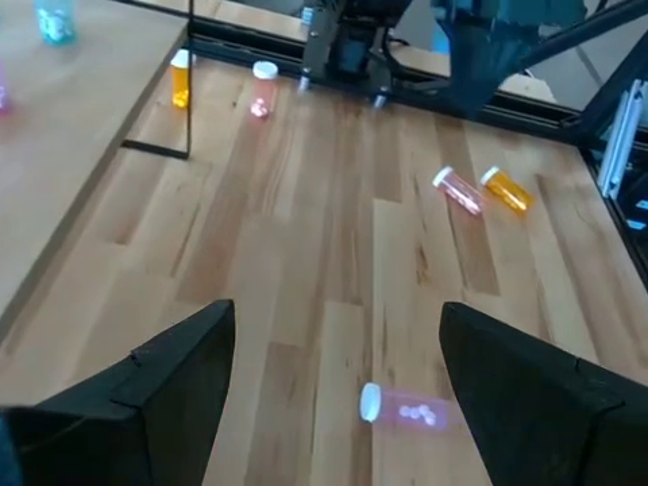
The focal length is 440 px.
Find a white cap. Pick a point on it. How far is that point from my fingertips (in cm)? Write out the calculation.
Where the fingertips would meet: pixel (346, 323), depth ≈ 11.0 cm
White cap: pixel (371, 392), depth ≈ 32.6 cm
Forward = object depth − fingertip depth = 32.6 − 11.0 = 21.6 cm
Right of the fingertips ≈ 3.9 cm
Down from the fingertips ≈ 8.9 cm
Distance = √(forward² + right² + down²) = √(21.6² + 3.9² + 8.9²) = 23.7 cm
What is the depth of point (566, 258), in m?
0.48
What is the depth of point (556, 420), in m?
0.07
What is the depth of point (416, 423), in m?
0.33
